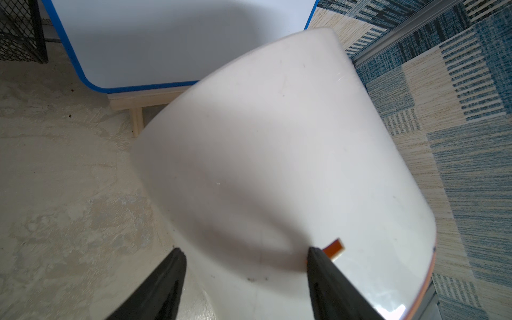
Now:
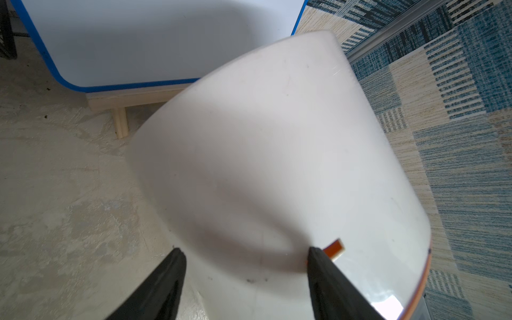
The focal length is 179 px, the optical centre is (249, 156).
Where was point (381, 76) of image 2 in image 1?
[394, 76]
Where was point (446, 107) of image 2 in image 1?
[463, 108]
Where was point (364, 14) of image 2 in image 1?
[376, 13]
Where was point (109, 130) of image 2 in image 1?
[126, 129]
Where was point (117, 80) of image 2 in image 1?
[136, 81]
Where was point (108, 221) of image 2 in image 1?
[125, 215]
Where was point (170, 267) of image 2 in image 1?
on the gripper
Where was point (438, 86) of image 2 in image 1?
[453, 87]
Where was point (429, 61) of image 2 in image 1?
[444, 60]
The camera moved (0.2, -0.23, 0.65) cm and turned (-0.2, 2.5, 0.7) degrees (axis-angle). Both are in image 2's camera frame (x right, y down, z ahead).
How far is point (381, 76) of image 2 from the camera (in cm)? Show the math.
Same point in image 1: (394, 76)
Lens distortion: small
With the camera's turn undone = (394, 76) rotated by (0.2, -2.5, -0.7) degrees = (381, 76)
Parallax in x = 381 - 381 = 0 px, too small to triangulate
Depth by eye ≈ 58.8 cm
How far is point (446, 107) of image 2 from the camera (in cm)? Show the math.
Same point in image 1: (463, 108)
Lens distortion: small
With the camera's turn undone = (463, 108) rotated by (0.2, -2.5, -0.7) degrees = (445, 107)
Parallax in x = 445 - 446 = -1 px, too small to triangulate
Depth by eye ≈ 48.1 cm
